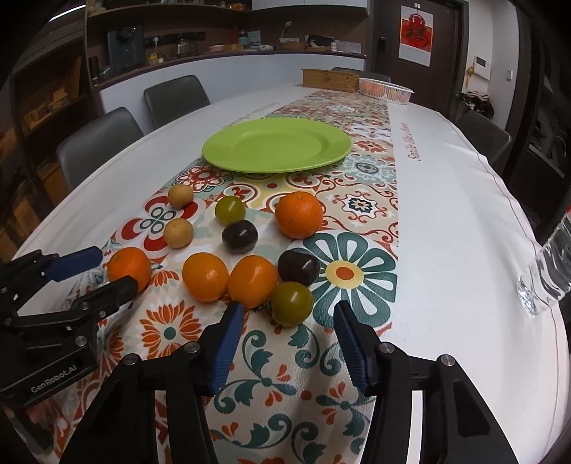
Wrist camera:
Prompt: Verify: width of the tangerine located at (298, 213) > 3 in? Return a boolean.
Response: False

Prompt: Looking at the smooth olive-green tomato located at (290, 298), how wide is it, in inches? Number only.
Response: 1.0

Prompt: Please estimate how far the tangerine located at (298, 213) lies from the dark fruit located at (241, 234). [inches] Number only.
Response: 1.8

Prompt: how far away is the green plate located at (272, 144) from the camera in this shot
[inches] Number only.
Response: 12.4

